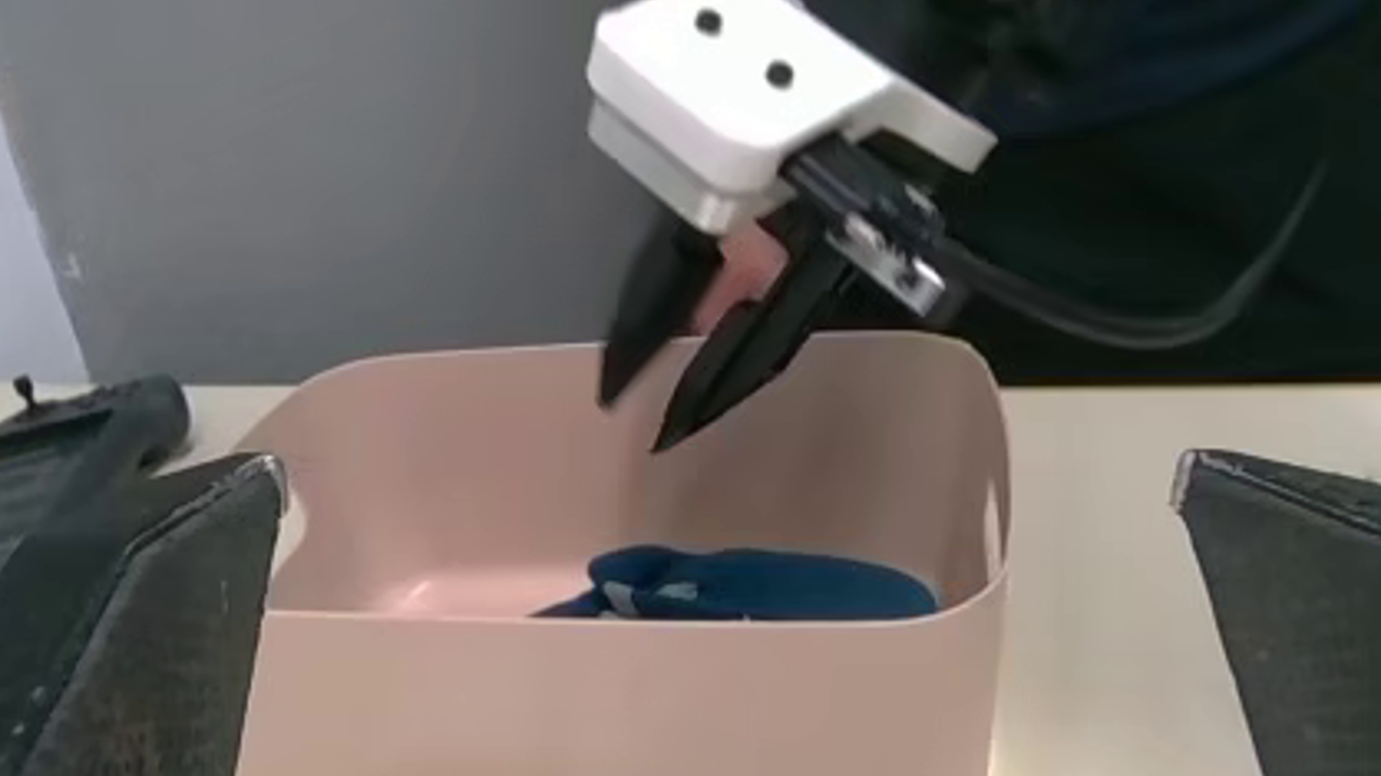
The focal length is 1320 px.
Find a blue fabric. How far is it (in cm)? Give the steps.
Location: (642, 582)
Endpoints: (593, 582), (920, 582)
Apparent span = 920 − 593 = 327 px
Physical span ≈ 9.6 cm
Distance from the camera = focal length × physical span ÷ apparent span = 1320 × 9.6 ÷ 327 = 38.8 cm
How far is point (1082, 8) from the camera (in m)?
0.31
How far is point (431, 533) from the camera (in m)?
0.48
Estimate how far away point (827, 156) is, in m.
0.26
